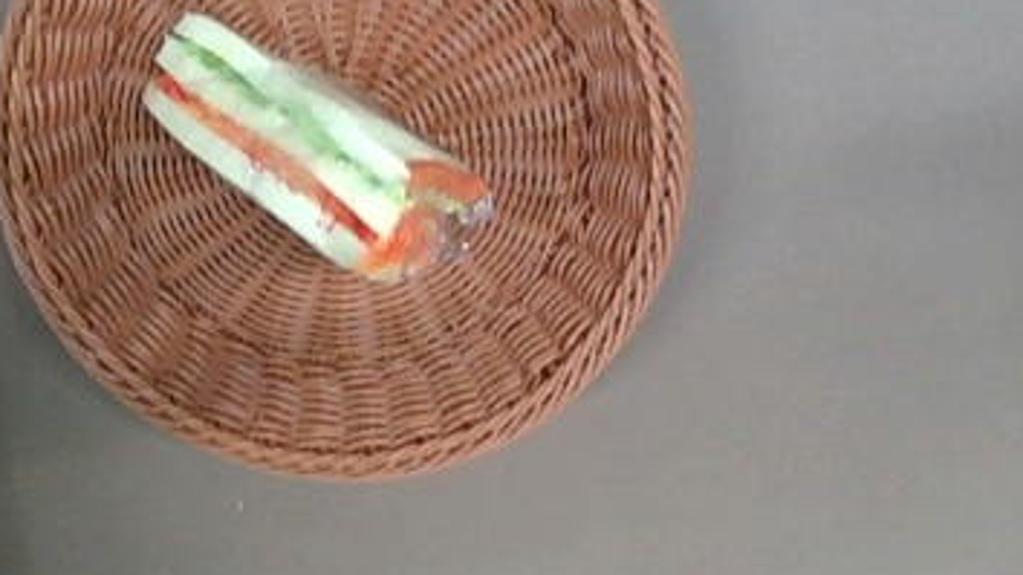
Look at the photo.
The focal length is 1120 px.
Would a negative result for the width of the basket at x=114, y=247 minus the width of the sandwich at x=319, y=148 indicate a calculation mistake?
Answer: Yes.
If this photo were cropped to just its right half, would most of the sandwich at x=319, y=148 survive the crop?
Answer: No.
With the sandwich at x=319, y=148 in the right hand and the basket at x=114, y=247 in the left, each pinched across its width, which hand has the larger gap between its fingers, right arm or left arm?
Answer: Left arm.
